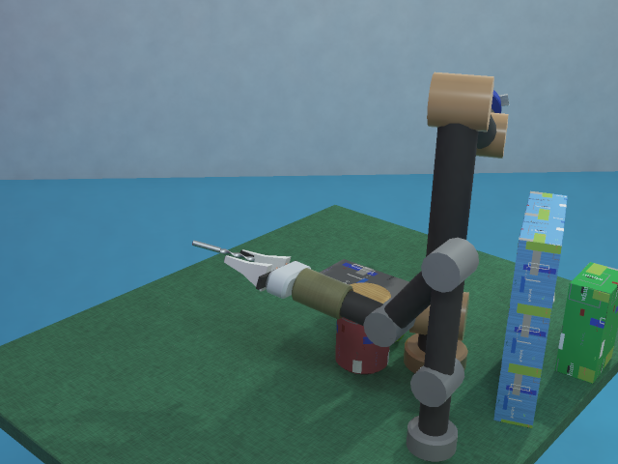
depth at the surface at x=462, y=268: 1.0 m.
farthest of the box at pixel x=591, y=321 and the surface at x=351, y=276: The surface at x=351, y=276.
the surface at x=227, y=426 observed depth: 1.2 m.
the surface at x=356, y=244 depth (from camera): 1.8 m.
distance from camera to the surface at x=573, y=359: 1.3 m.
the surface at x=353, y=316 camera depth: 1.1 m.
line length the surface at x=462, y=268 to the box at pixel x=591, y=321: 0.4 m.
